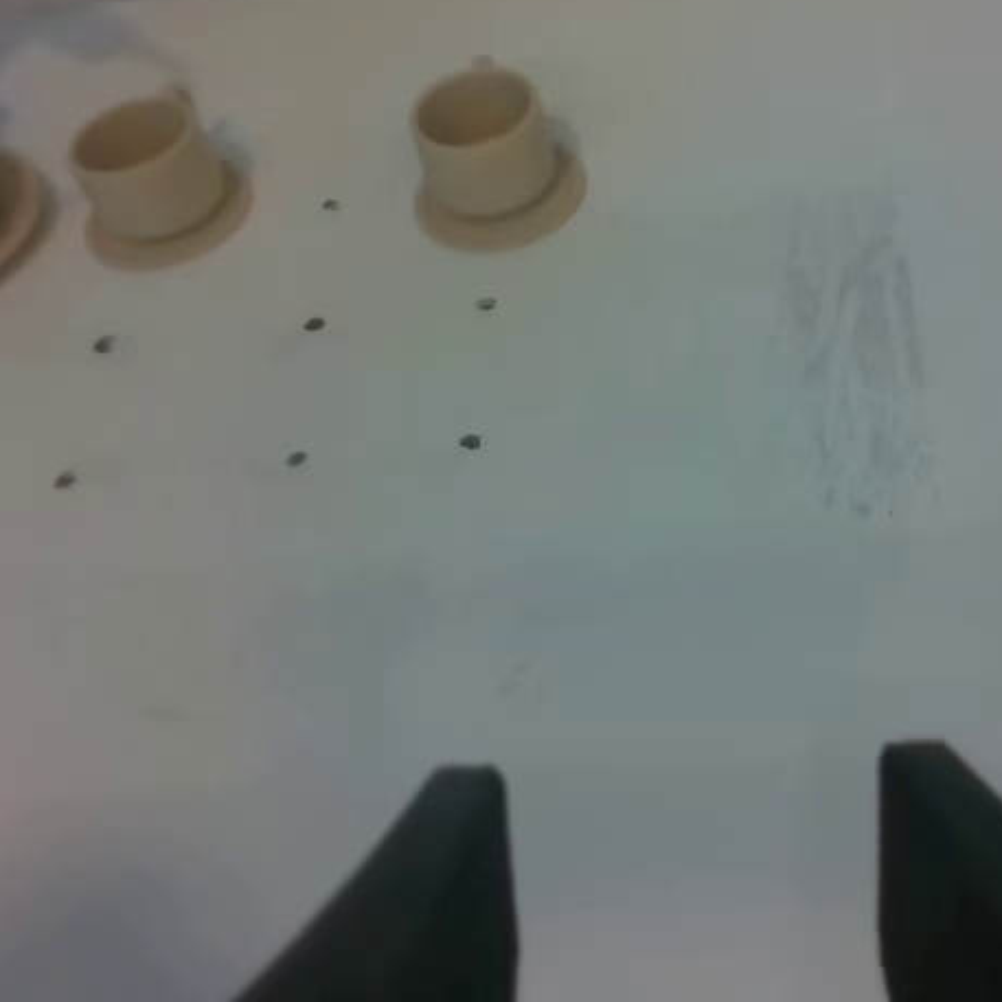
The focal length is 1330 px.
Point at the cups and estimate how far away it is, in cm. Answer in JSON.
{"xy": [147, 165], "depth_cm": 54.5}
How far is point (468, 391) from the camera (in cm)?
49.8
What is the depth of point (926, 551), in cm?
42.0
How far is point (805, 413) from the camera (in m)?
0.465
